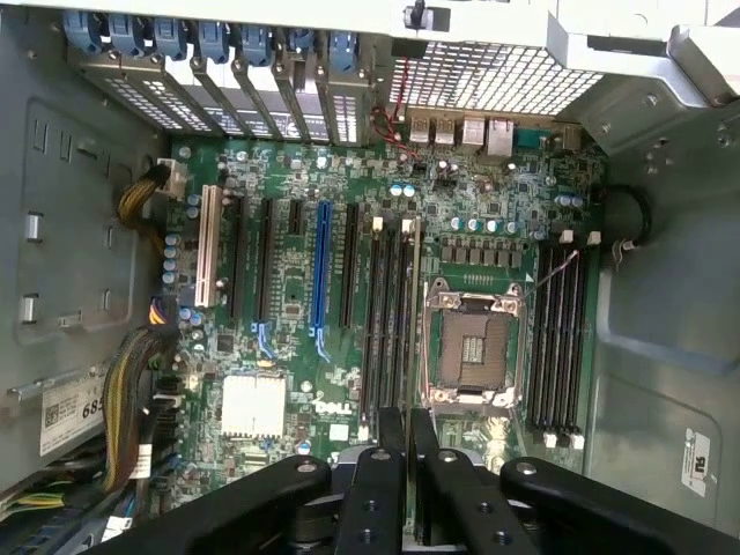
> Compute the depth of the motherboard seen at (290, 335) in camera coordinates. I need it in inches.
13.2 inches
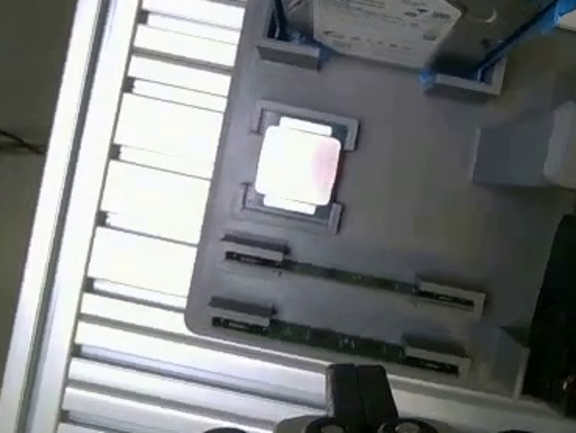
> Compute the depth of point (508, 86) in camera coordinates. I need it in inches.
13.3 inches
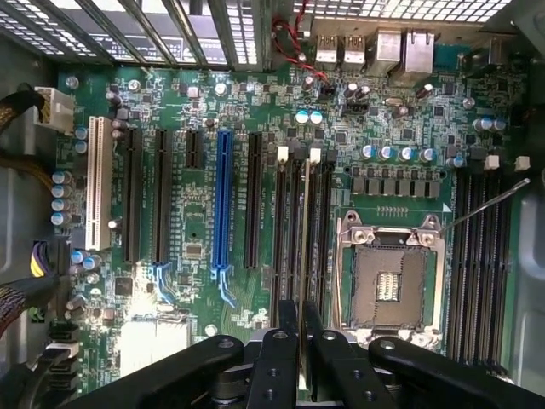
> Compute the depth of point (48, 94) in camera coordinates. I need it in inches.
8.0 inches
